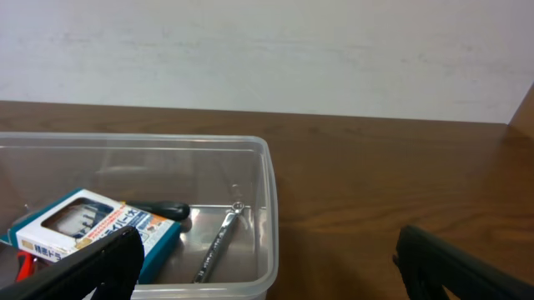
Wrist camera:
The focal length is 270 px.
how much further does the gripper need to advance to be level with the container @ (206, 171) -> 207 mm
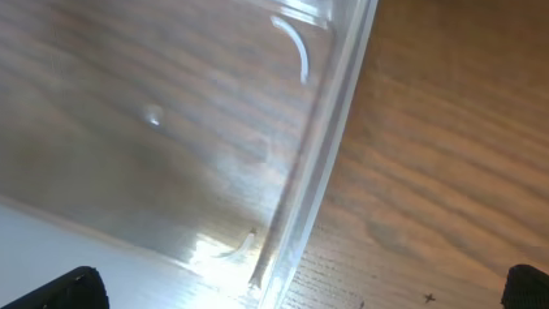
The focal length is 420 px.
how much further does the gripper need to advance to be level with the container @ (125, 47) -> 170 mm
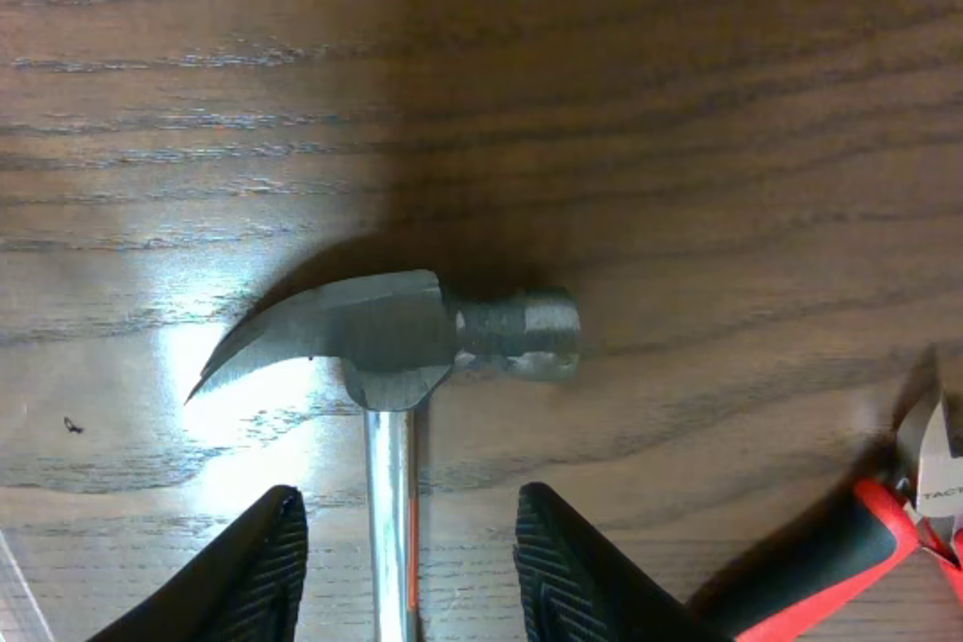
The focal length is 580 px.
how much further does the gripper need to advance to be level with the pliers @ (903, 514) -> 15 mm
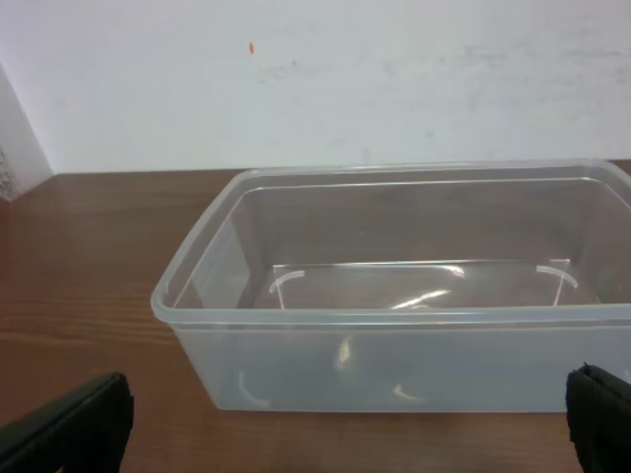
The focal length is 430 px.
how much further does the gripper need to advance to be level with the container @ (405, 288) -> 255 mm
